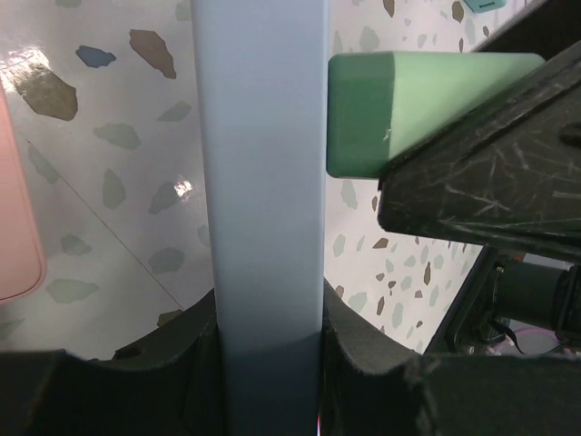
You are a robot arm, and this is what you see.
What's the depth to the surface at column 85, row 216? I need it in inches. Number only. 5.0
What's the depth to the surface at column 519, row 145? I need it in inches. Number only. 2.6
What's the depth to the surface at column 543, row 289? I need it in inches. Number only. 13.3
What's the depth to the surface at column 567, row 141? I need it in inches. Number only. 2.5
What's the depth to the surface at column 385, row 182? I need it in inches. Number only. 2.9
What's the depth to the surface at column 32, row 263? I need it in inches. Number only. 3.8
